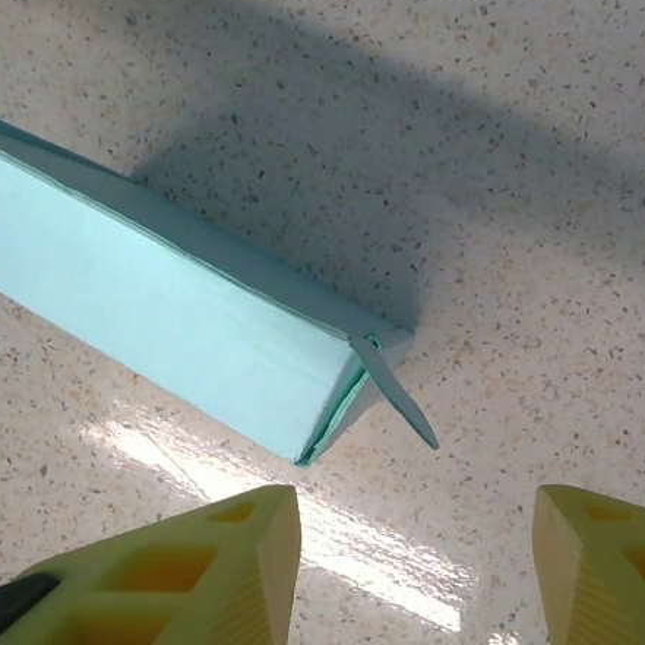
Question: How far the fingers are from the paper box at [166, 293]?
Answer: Estimated at 10.3 cm.

